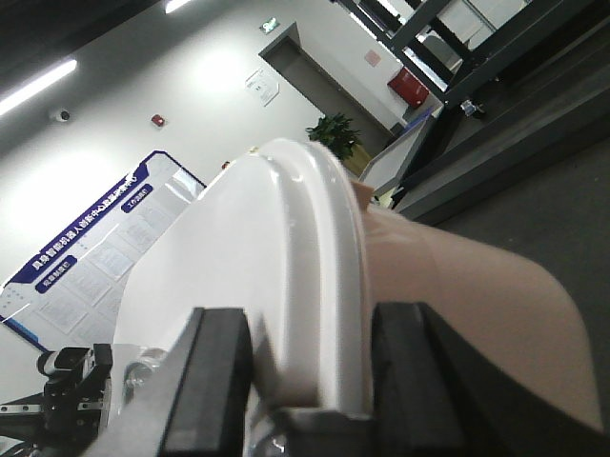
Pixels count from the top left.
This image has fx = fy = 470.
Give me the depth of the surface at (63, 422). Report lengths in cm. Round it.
41 centimeters or so.
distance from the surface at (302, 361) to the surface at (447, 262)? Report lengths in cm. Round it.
Best guess: 8 centimeters.
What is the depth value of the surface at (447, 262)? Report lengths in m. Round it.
Somewhere near 0.16 meters.
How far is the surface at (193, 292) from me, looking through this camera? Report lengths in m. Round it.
Estimated at 0.17 meters.
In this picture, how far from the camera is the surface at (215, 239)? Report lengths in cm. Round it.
17 centimeters from the camera.
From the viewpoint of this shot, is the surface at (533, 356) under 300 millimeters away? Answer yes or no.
Yes
